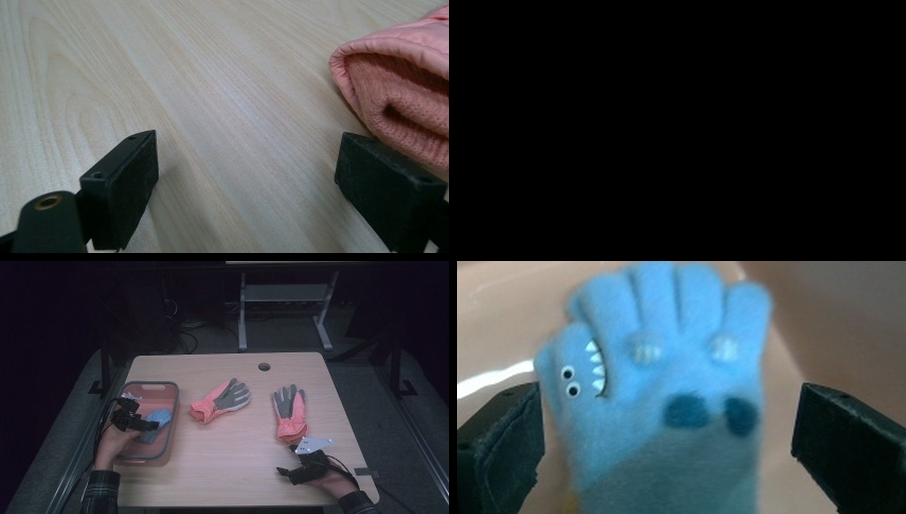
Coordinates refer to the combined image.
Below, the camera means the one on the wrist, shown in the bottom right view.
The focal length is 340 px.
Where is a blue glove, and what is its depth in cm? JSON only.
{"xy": [663, 405], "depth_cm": 11.1}
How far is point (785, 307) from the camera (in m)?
0.150
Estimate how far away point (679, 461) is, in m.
0.099
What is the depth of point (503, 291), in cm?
15.0
